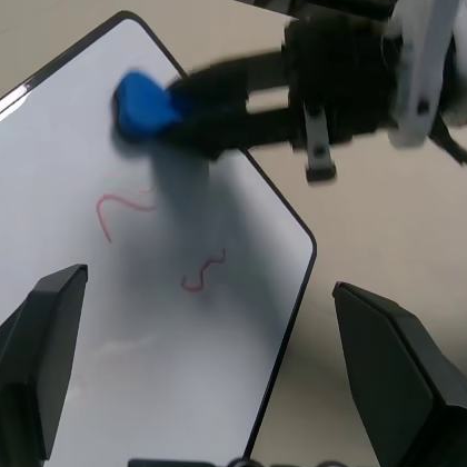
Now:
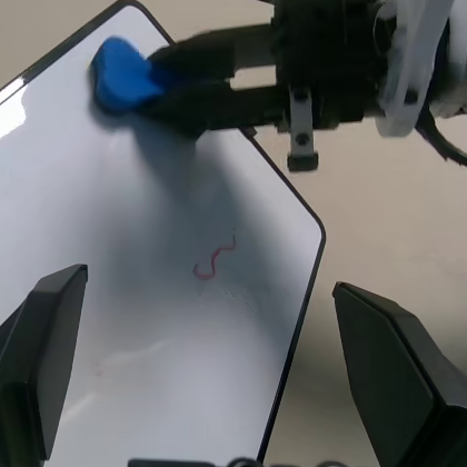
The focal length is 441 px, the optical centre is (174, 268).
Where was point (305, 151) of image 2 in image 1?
moved
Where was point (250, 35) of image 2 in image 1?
moved
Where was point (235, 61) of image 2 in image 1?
moved
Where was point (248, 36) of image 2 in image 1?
moved
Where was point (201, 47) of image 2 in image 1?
moved
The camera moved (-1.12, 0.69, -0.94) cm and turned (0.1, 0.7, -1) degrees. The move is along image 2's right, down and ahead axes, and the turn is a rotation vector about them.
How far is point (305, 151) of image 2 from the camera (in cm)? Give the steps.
Match in image 1: it moved, so can't triangulate
Estimated depth: about 20.4 cm
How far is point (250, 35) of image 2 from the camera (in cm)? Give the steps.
Match in image 1: it moved, so can't triangulate
Estimated depth: about 23.3 cm
